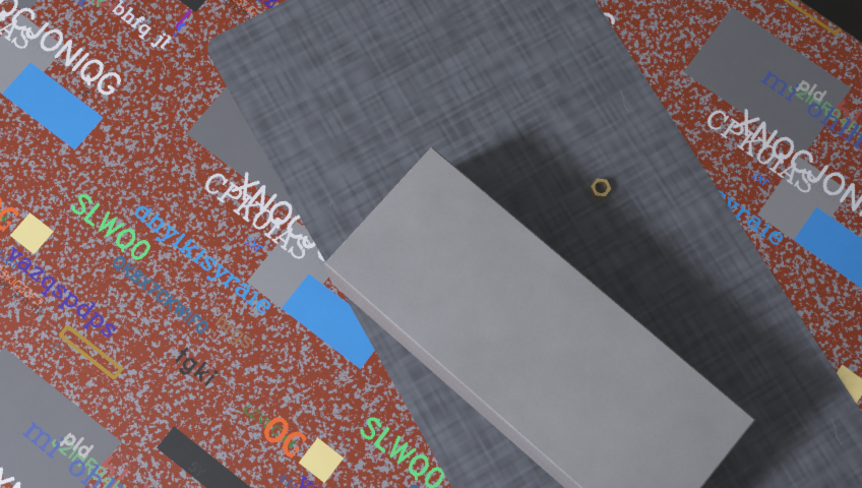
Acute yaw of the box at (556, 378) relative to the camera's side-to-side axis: 41°
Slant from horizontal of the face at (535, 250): 0°
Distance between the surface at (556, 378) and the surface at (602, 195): 0.120 m
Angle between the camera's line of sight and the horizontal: 77°
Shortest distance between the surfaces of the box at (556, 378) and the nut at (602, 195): 0.051 m
